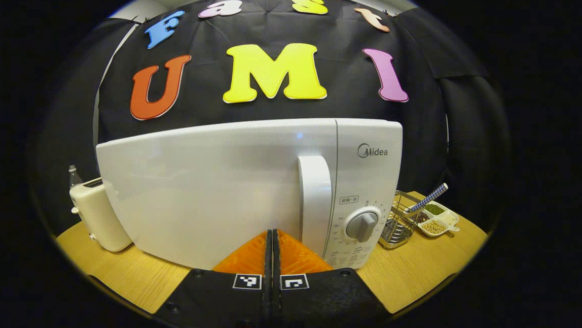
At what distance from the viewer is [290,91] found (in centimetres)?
46.7

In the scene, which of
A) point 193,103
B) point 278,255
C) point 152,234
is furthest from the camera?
point 193,103

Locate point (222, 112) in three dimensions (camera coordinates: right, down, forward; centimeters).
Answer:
(-21.1, -18.3, 45.4)

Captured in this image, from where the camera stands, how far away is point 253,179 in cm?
12.7

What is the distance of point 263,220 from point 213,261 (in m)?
0.110

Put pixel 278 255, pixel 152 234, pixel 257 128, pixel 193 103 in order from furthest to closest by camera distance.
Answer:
1. pixel 193 103
2. pixel 152 234
3. pixel 257 128
4. pixel 278 255

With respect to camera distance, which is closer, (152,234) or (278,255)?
(278,255)

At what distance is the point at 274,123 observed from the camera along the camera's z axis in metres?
0.119

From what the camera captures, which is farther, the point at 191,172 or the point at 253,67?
the point at 253,67

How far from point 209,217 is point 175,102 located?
52.0 cm

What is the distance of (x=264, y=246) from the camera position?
11.0 cm

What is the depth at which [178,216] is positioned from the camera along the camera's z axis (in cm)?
13.2

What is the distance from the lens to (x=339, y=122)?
0.122 m

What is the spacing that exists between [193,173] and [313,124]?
4.35 inches

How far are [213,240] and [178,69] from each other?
644mm

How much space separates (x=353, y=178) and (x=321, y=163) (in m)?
0.037

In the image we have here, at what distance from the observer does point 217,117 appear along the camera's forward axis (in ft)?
1.486

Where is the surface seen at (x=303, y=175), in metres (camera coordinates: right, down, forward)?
(0.009, 0.009, 0.110)

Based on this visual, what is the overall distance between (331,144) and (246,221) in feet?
0.349

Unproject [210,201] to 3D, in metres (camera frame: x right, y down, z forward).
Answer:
(-0.072, 0.039, 0.130)

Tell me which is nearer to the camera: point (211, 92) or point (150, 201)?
point (150, 201)

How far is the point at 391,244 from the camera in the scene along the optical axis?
21.8 centimetres

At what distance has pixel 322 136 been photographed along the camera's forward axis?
122 millimetres
